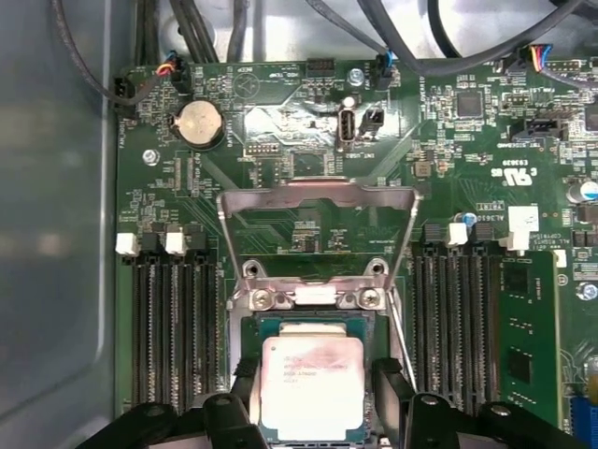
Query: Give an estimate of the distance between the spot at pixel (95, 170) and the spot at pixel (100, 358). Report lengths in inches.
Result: 3.2
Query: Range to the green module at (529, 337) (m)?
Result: 0.140
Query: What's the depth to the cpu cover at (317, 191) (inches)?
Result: 6.6
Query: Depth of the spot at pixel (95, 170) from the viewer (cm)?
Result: 15.8
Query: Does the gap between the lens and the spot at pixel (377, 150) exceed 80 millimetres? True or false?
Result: true
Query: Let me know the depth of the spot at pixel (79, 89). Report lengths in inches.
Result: 5.8
